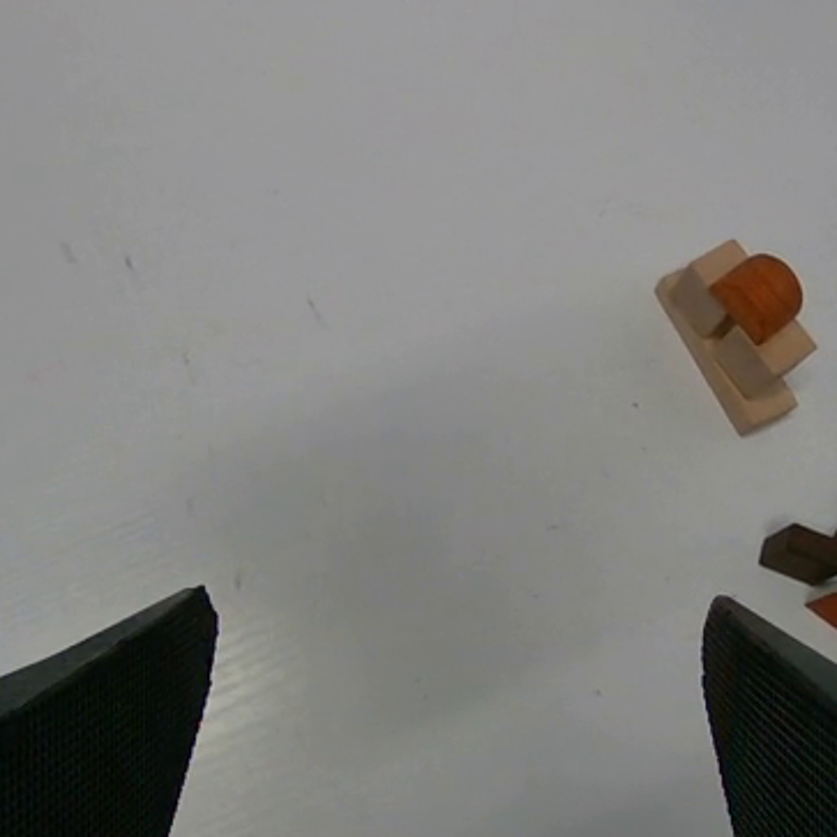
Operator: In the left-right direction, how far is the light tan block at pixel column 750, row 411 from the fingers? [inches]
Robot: Right 5.2 in.
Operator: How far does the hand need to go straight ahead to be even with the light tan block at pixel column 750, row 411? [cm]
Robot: About 23.6 cm.
